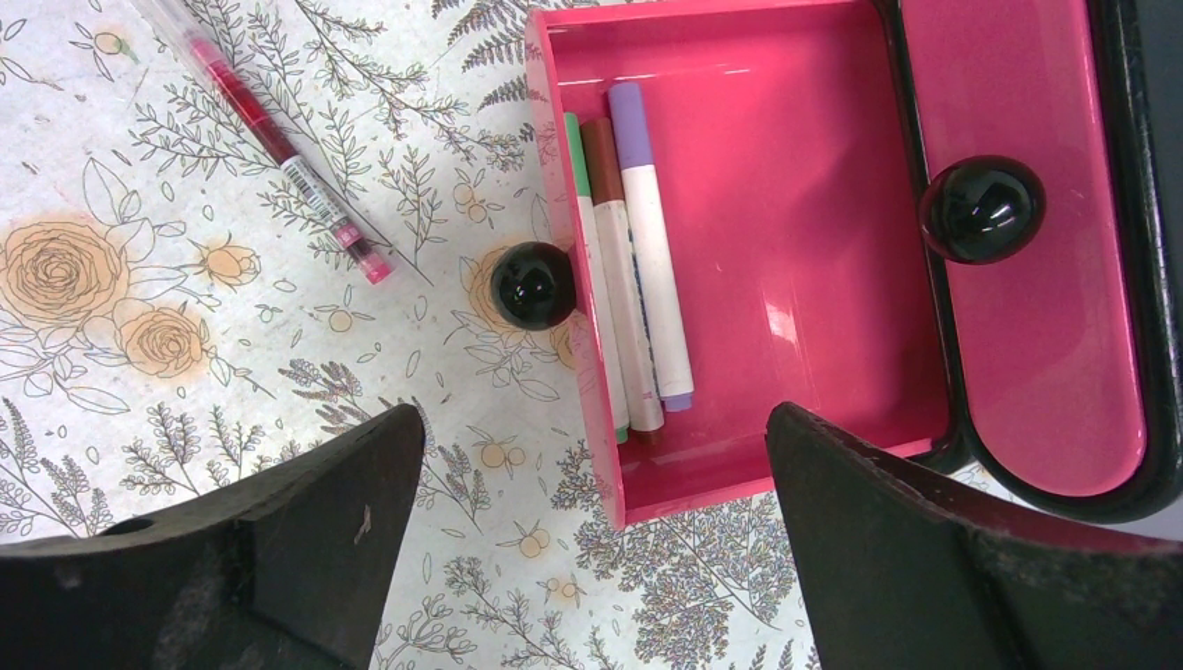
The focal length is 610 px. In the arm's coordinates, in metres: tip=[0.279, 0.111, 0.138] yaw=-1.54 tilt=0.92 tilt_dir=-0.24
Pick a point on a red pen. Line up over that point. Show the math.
Red pen: pixel (194, 49)
Going straight down, the gripper lands at: (501, 382)
Gap right in the picture: about -0.120 m
Gap up in the picture: about 0.132 m
Picture right, in the arm's axes = (cos(yaw), sin(yaw)) = (cos(-1.54), sin(-1.54)) = (0.031, -1.000)
Picture up, in the arm's axes = (-sin(yaw), cos(yaw)) = (1.000, 0.031)
Move = gap right * picture right + gap up * picture up = -0.120 * (0.031, -1.000) + 0.132 * (1.000, 0.031) = (0.128, 0.124) m
New position = tip + move = (0.279, 0.111) + (0.128, 0.124) = (0.407, 0.235) m
Length of the move = sqrt(0.128^2 + 0.124^2) = 0.178 m
Lined up already (within 0.02 m)? 0.178 >= 0.02, so no
